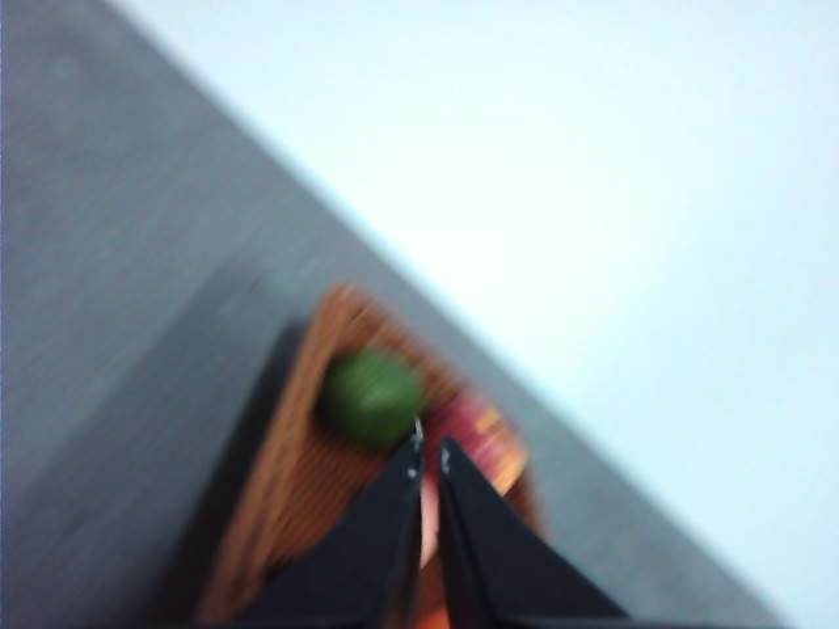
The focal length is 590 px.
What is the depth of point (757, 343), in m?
0.761
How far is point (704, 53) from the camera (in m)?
0.652
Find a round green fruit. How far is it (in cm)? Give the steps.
Position in the image: (371, 393)
Edge pixels: (350, 439), (392, 354)
Apparent size = √((392 − 350)² + (439 − 354)²) = 95 px
Physical size ≈ 5.7 cm
Depth = focal length × physical size ÷ apparent size = 590 × 5.7 ÷ 95 = 35.4 cm
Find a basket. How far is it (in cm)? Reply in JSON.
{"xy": [307, 478], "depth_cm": 31.4}
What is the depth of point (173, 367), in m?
0.307
